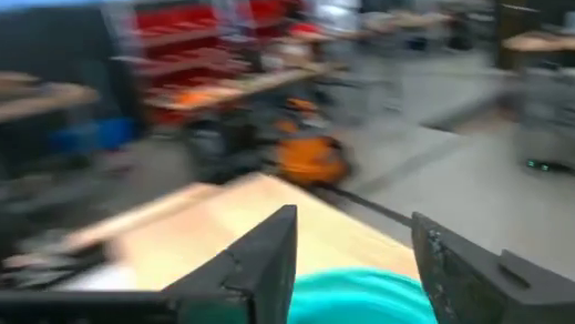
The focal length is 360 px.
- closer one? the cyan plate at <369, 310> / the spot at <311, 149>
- The cyan plate at <369, 310> sits closer.
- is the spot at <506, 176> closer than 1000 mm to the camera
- No.
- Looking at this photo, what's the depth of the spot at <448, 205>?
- The spot at <448, 205> sits about 205.6 cm away.
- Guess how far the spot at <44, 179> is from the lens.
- I'd estimate 290.0 cm.
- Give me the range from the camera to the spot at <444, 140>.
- 291.2 cm, roughly.
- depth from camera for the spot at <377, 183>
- 247.6 cm from the camera.
